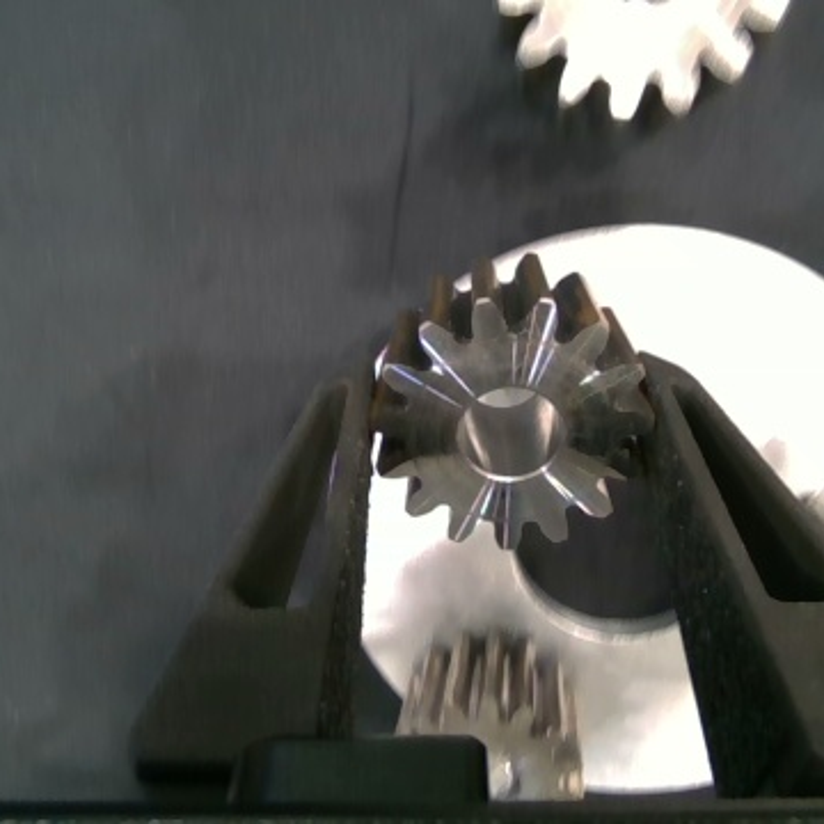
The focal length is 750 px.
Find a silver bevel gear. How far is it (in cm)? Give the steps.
Pixel: (486, 687)
Endpoints: (401, 716), (573, 716)
Apparent span = 573 − 401 = 172 px
Real span ≈ 3.9 cm
Distance = focal length × real span / apparent span = 750 × 3.9 / 172 = 17.0 cm
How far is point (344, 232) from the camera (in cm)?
16.7
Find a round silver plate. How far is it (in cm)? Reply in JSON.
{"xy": [722, 307], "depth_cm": 15.6}
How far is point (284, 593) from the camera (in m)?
0.086
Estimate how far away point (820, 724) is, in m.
0.064
